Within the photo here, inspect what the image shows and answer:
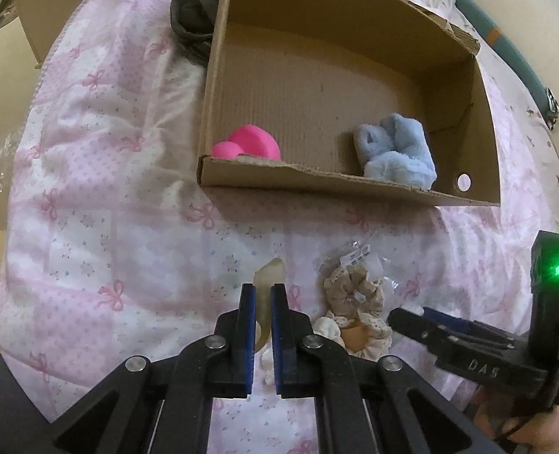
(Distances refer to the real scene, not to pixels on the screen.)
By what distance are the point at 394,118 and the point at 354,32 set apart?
0.106 meters

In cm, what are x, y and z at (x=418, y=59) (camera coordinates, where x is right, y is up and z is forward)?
(17.2, 20.0, 23.1)

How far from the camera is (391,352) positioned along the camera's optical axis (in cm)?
19.6

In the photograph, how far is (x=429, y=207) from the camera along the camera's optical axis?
0.263m

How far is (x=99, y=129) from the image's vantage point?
166 millimetres

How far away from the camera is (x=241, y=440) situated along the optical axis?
0.132m

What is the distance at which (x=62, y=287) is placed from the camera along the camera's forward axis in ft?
0.431

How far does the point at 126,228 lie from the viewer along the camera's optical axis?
0.154 meters

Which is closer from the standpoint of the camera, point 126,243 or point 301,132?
point 126,243

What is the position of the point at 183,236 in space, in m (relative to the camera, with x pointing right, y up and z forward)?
(-0.065, -0.007, 0.167)

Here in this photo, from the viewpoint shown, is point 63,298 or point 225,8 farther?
point 63,298

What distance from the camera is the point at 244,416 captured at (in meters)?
0.137

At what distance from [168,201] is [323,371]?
0.492 feet

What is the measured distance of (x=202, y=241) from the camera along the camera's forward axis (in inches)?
6.71

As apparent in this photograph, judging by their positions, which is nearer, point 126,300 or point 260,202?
point 126,300

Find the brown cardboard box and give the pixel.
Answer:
[307,183]

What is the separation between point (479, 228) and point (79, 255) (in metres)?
0.450

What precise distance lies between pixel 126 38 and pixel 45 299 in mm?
258

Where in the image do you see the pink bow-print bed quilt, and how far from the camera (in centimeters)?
(97, 189), 14.9 centimeters
